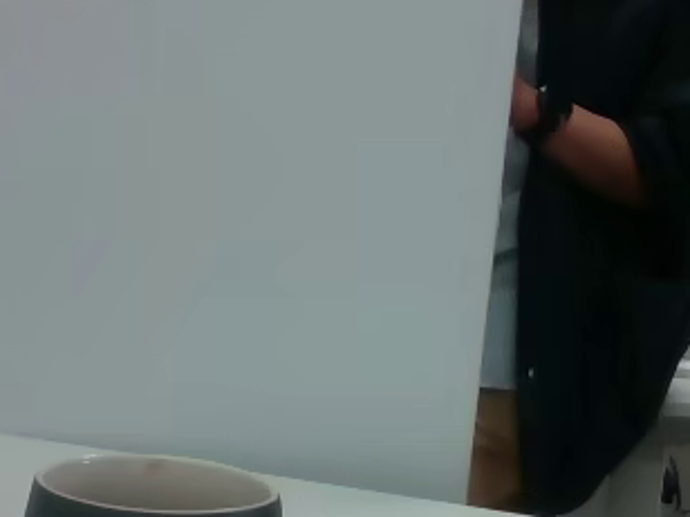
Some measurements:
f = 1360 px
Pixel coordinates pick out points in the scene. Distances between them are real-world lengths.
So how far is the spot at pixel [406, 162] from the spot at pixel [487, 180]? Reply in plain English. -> Around 50 millimeters.
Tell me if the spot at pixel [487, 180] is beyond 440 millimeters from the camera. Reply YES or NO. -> YES
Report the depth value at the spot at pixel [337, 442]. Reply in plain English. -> That's 864 millimeters.
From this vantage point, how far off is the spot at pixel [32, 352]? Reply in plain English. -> It's roughly 888 millimeters from the lens.
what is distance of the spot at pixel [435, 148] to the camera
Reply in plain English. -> I'd estimate 853 millimeters.
